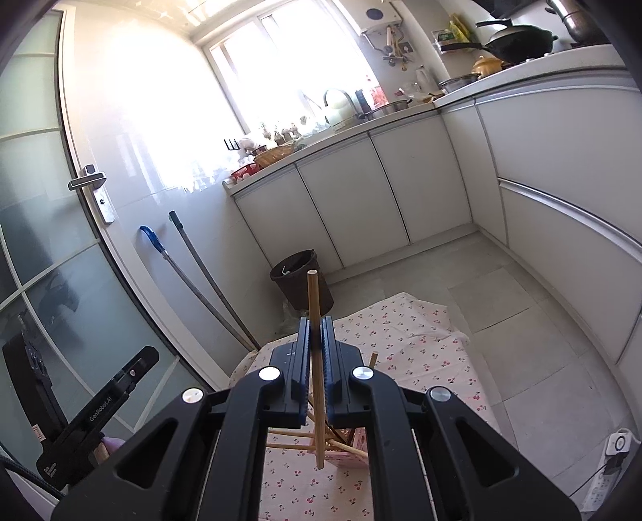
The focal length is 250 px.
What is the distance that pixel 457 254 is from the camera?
115.6cm

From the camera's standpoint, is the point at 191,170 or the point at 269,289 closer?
the point at 191,170

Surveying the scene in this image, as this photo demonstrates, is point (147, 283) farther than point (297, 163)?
No

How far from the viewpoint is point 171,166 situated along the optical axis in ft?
2.869

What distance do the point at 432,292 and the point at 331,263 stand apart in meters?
0.600

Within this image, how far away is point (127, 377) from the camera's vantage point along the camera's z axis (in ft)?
0.473

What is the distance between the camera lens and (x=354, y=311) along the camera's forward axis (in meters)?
1.176

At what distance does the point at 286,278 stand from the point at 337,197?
0.485 metres

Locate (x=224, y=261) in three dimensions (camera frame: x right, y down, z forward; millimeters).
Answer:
(-419, -15, 1062)

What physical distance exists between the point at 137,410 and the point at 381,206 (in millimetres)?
1287

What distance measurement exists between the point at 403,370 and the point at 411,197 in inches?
38.11

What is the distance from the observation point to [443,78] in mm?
1067

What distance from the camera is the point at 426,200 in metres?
1.176

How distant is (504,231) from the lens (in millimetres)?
828

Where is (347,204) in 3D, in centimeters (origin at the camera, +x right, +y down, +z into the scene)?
(15.5, -31.4, 124.1)

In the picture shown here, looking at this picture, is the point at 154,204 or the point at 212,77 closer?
the point at 154,204

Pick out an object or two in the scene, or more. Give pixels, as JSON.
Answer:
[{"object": "glass door", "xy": [40, 241]}, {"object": "power strip", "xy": [600, 489]}, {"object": "single wooden chopstick", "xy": [315, 345]}, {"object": "door handle", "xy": [86, 180]}]

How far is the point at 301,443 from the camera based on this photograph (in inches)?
15.76
